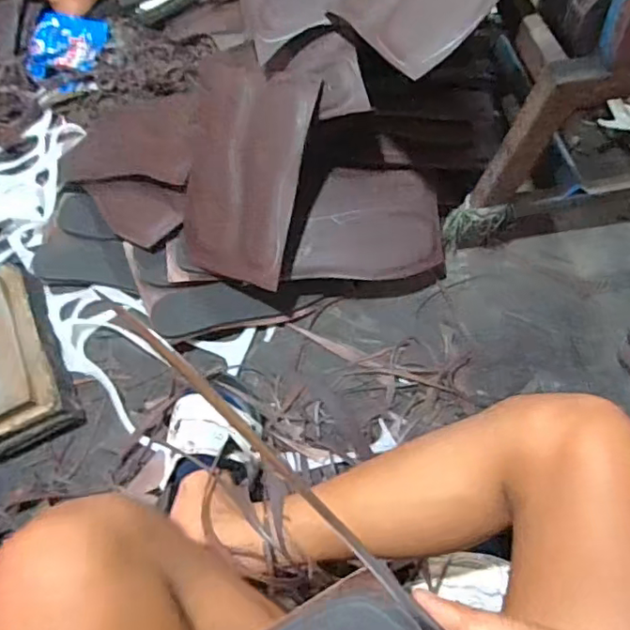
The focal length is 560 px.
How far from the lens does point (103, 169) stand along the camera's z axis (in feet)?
2.832

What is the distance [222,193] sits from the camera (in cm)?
72.9

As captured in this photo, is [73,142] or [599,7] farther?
[73,142]

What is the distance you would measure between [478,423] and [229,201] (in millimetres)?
434

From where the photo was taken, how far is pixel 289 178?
0.676 metres

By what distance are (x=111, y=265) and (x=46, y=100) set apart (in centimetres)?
40.4

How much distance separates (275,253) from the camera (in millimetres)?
684

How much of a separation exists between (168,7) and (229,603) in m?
1.087

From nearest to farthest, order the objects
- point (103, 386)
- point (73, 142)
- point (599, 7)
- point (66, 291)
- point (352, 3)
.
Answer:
point (599, 7) < point (352, 3) < point (103, 386) < point (66, 291) < point (73, 142)

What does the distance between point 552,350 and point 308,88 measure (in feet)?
1.496

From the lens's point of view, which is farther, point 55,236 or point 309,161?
point 55,236

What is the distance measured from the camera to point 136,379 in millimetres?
743

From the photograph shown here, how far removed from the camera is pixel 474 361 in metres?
0.714

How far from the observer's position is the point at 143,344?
2.504 ft

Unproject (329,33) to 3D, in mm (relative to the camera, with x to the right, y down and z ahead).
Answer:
(18, -340, 664)

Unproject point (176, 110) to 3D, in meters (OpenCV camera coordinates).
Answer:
(-0.203, -0.304, 0.839)

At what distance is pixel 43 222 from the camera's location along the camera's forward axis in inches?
34.07

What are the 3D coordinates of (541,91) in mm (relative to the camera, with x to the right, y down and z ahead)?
(246, -243, 578)

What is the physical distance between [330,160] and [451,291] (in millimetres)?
245

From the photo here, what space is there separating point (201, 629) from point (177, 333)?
423mm

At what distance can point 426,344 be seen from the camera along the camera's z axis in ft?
2.388

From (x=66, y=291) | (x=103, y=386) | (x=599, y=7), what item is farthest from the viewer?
(x=66, y=291)

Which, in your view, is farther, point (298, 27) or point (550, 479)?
point (298, 27)
